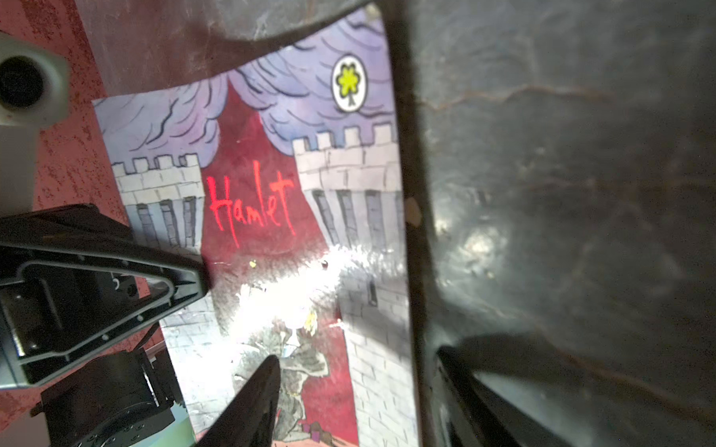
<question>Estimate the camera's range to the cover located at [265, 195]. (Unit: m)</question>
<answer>0.104 meters, roughly.</answer>
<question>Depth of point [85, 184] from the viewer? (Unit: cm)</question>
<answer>Approximately 42.6 centimeters.</answer>
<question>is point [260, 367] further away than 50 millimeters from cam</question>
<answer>Yep.</answer>
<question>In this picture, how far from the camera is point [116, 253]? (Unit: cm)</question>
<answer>Looks like 11.3 centimeters.</answer>
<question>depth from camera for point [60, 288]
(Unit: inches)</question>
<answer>That's 4.5 inches.</answer>
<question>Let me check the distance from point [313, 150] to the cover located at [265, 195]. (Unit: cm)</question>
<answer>About 3.0 centimeters.</answer>
